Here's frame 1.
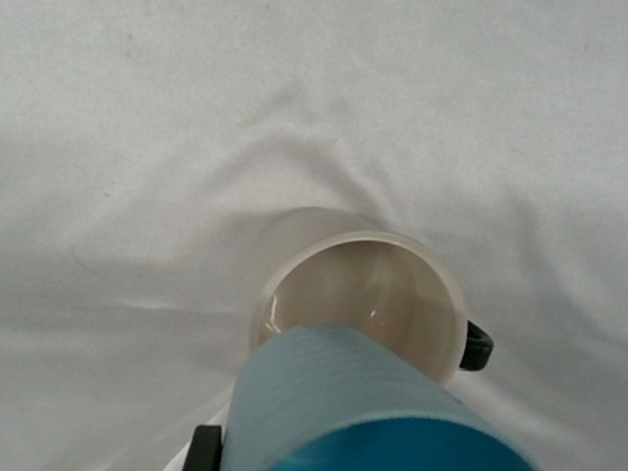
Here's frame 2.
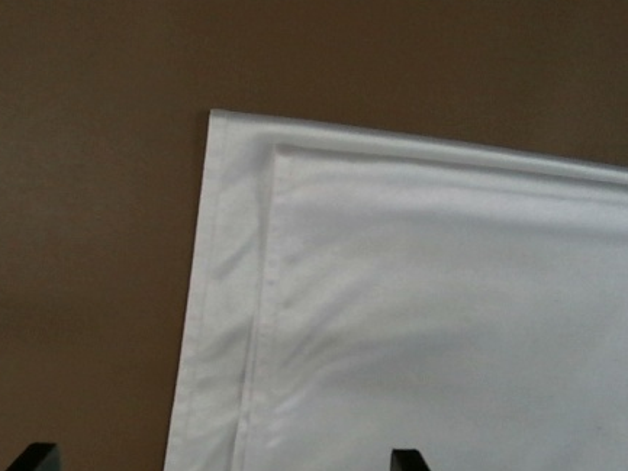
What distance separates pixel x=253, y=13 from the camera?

~340 millimetres

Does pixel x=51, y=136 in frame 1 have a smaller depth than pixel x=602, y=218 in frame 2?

Yes

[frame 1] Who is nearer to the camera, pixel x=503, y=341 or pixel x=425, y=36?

Pixel x=425, y=36

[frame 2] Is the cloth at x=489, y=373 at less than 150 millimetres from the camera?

No

